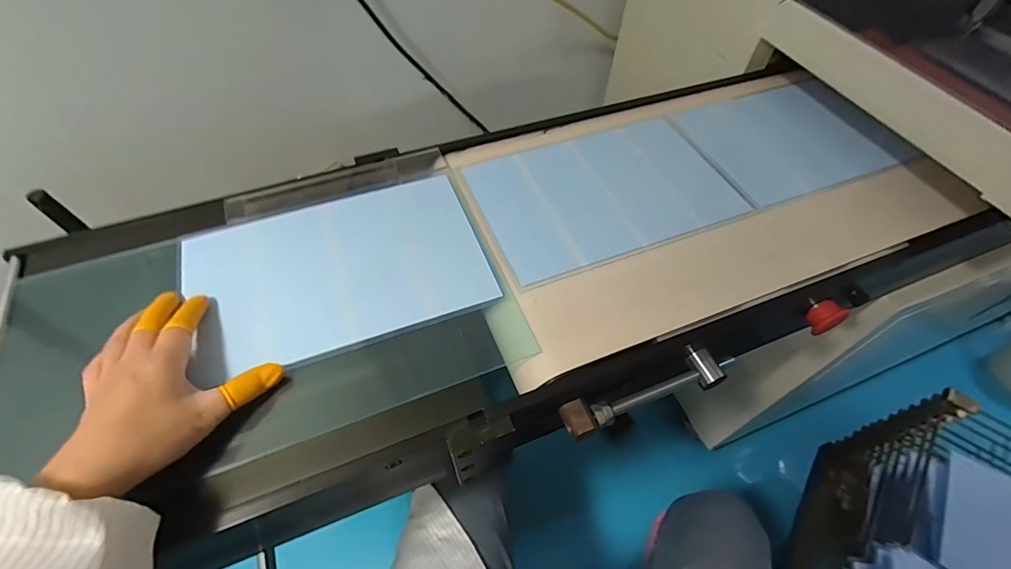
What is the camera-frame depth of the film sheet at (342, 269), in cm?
43.0
